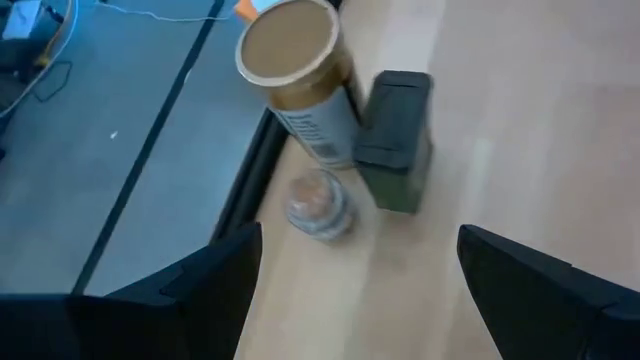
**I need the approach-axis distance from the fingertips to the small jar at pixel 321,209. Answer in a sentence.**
The fingertips would come level with the small jar at pixel 321,209 after a forward move of 7.6 centimetres.

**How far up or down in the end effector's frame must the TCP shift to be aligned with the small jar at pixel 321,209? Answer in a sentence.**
The TCP, moving up or down in the tool frame to center on the small jar at pixel 321,209, needs to go 2.4 centimetres down.

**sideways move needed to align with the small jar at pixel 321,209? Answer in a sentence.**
Measured left/right from the fingertips, the small jar at pixel 321,209 sits 1.1 centimetres left.

